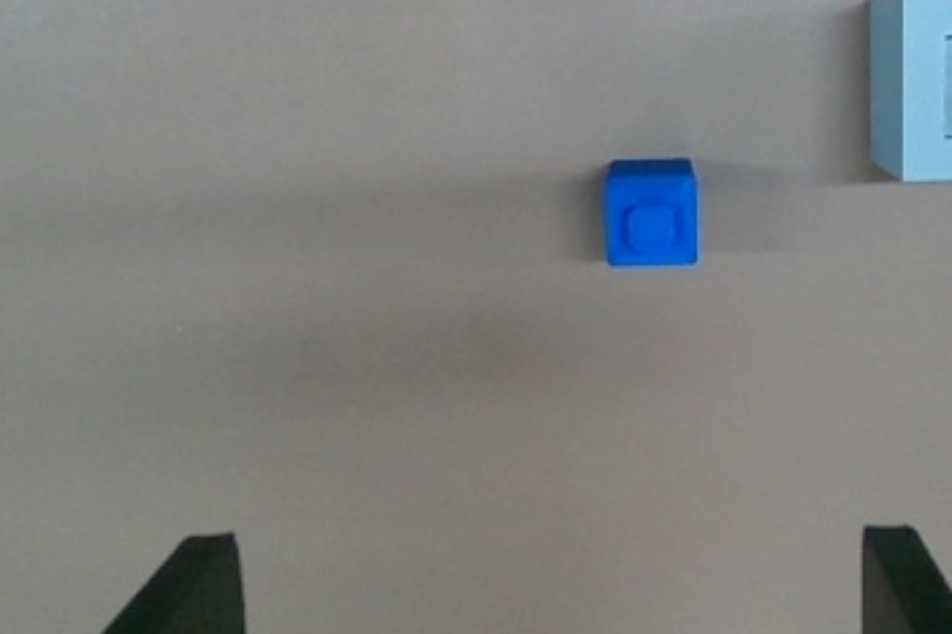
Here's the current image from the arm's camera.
| the small bright blue plastic block seen at (649, 196) offset from fingertips along pointing direction | 370 millimetres |
| fingertip-to-small bright blue plastic block seen at (649, 196) lateral offset | right 19 millimetres |
